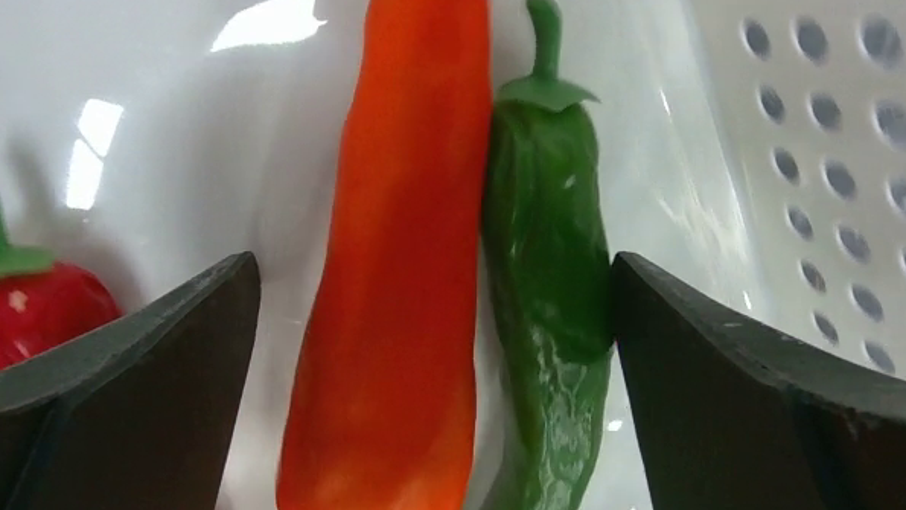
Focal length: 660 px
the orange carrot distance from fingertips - 4 cm.
